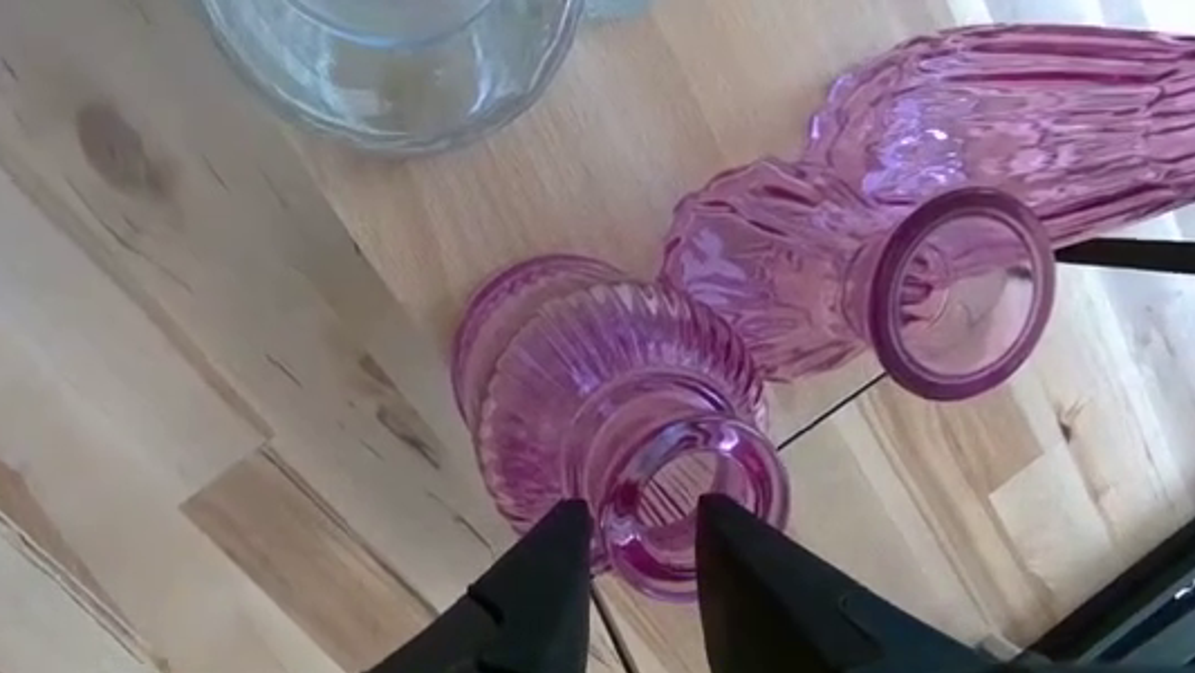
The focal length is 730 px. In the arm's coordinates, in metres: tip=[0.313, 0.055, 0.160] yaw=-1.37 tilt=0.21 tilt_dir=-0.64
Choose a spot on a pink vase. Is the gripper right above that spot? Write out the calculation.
Pink vase: pixel (604, 371)
Spot straight below the gripper: (636, 512)
Gap right in the picture ~ -0.001 m
Gap up in the picture ~ 0.017 m
Picture right, in the arm's axes = (cos(yaw), sin(yaw)) = (cos(-1.37), sin(-1.37)) = (0.199, -0.980)
Picture up, in the arm's axes = (-sin(yaw), cos(yaw)) = (0.980, 0.199)
Move = gap right * picture right + gap up * picture up = -0.001 * (0.199, -0.980) + 0.017 * (0.980, 0.199) = (0.016, 0.004) m
New position = tip + move = (0.313, 0.055) + (0.016, 0.004) = (0.329, 0.059) m
Length of the move = sqrt(0.016**2 + 0.004**2) = 0.016 m
Lined up (within 0.02 m)? 0.016 < 0.02, so yes
